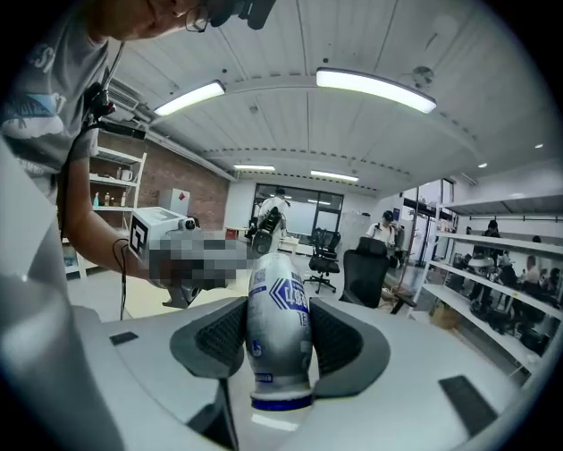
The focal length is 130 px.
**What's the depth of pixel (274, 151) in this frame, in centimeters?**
It's 327 centimeters away.

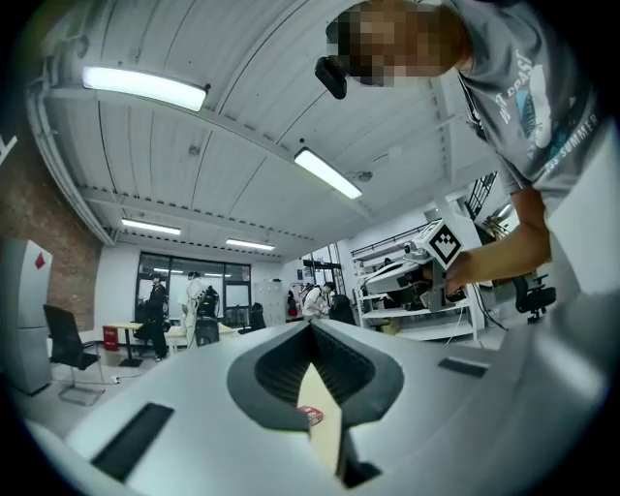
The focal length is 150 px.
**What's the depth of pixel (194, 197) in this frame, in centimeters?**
It's 188 centimeters away.

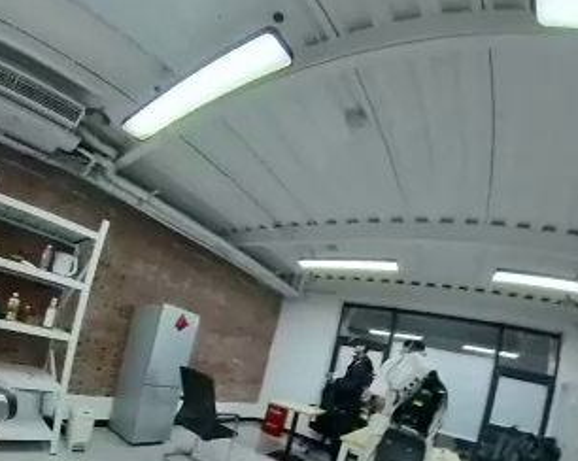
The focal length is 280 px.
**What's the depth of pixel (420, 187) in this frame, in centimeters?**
It's 258 centimeters away.

